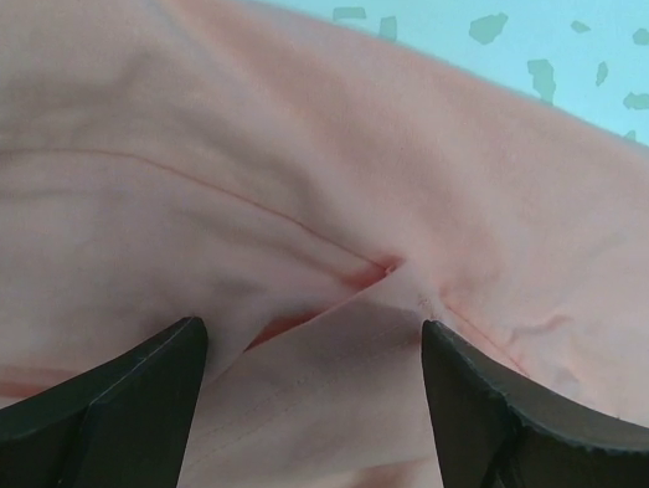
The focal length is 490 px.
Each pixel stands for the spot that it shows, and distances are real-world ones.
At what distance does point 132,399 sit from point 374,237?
91 mm

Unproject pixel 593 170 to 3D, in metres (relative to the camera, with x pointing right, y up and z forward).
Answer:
(0.105, 0.029, 0.185)

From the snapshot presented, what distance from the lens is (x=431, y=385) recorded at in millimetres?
135

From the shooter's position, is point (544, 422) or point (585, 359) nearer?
point (544, 422)

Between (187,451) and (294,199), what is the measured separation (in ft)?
0.285

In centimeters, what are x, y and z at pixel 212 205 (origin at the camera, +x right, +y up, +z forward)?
(-3.4, 1.2, 14.7)

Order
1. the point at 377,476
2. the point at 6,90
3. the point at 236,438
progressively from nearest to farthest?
the point at 6,90, the point at 236,438, the point at 377,476

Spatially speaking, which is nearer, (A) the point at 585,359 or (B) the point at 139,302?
(B) the point at 139,302

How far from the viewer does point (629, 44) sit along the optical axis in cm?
18.0

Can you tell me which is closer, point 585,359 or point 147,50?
point 147,50

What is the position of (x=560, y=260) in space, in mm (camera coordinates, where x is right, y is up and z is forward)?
(94, -6, 188)

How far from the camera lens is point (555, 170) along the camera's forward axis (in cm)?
18.0

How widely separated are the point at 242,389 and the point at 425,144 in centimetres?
10.1

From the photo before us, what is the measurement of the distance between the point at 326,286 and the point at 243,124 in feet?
0.186

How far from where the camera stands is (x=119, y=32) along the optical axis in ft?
0.422

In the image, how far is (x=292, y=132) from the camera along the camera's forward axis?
14.8 centimetres

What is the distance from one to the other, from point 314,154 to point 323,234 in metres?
0.025

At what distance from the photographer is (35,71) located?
126 millimetres

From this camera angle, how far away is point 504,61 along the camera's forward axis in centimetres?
16.7

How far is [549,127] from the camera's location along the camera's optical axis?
176 mm

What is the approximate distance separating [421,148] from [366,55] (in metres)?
0.035

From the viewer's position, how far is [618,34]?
0.583ft

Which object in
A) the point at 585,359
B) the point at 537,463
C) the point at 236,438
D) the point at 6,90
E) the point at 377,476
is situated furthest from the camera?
the point at 585,359
